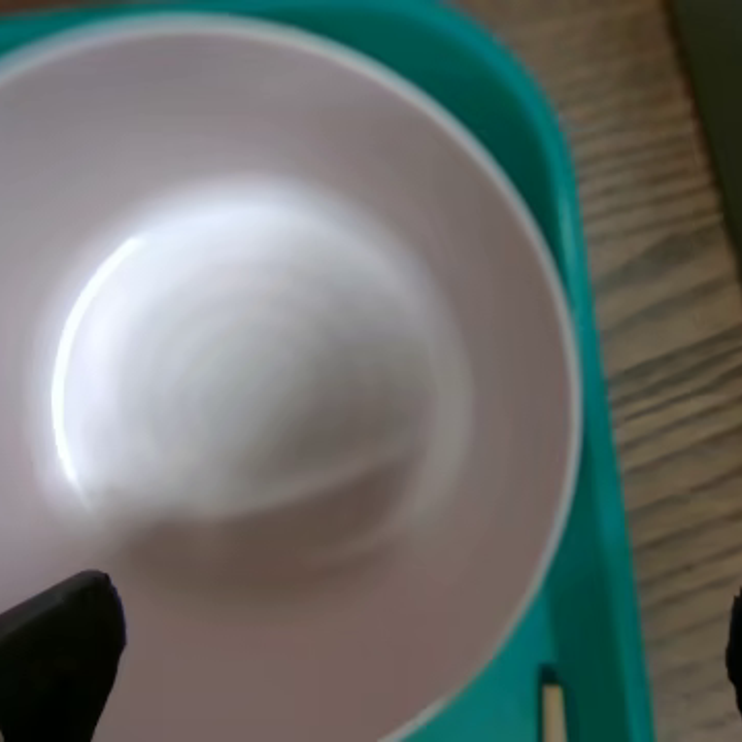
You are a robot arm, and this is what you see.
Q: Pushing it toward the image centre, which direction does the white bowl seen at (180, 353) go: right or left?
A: Right
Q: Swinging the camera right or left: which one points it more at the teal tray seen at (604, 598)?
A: Right
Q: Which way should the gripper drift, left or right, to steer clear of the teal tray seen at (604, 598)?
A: Left
